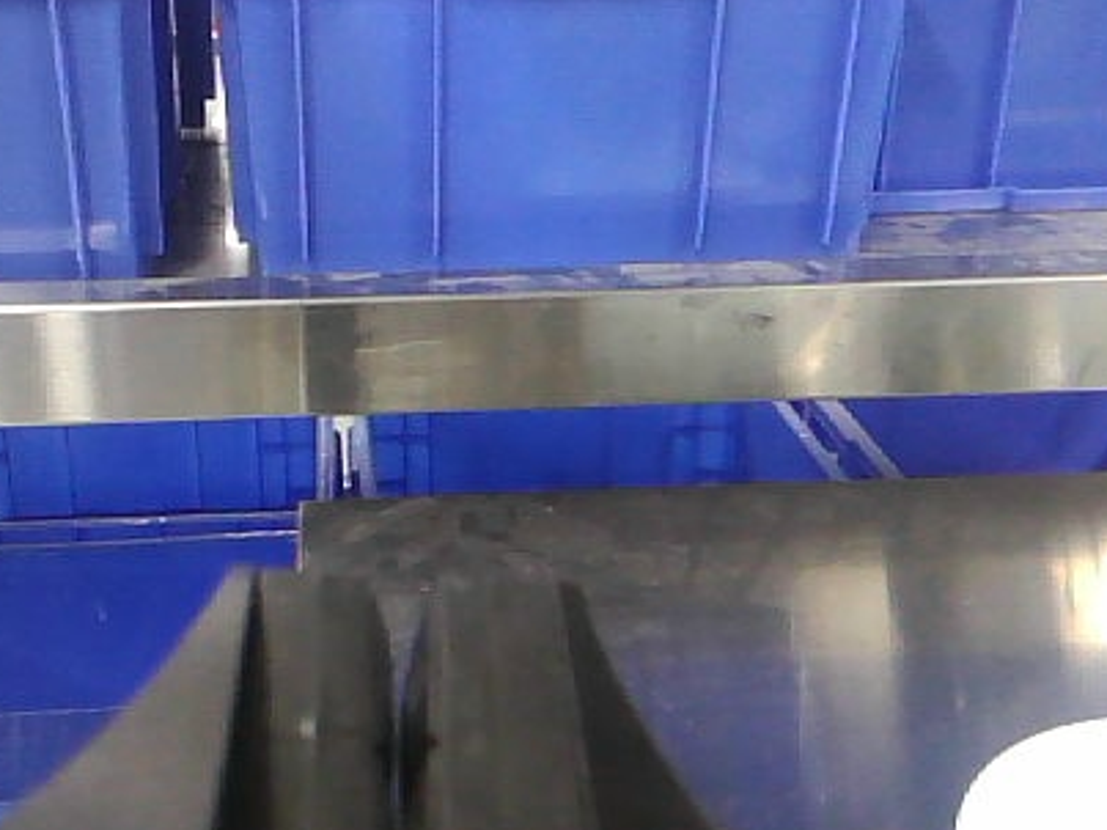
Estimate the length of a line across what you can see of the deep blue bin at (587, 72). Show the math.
True size ≈ 30.7 cm
Edges: (227, 76), (889, 69)
Size in pixels = sqrt((889 - 227)^2 + (76 - 69)^2) = 662 px
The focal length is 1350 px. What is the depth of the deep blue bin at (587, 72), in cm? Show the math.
Depth = focal length * true size / size in pixels = 1350 * 30.7 / 662 = 62.6 cm
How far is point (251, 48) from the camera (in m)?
0.587
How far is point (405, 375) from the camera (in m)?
0.626
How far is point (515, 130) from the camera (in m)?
0.631
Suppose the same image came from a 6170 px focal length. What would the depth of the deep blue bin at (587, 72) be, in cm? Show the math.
Depth = focal length * true size / size in pixels = 6170 * 30.7 / 662 = 286.1 cm
